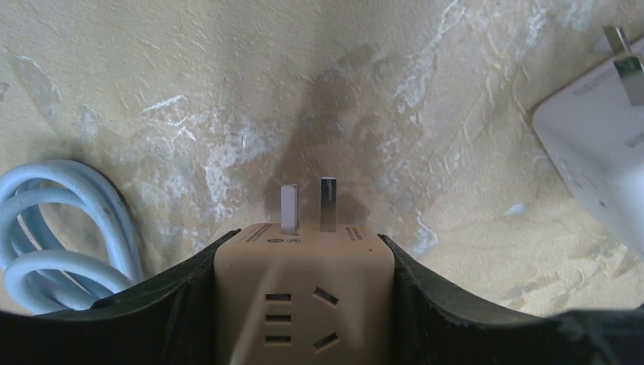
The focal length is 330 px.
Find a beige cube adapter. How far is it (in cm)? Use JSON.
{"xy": [304, 277], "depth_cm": 9.2}
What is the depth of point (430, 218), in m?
0.163
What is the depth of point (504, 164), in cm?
14.6
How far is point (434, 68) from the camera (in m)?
0.126
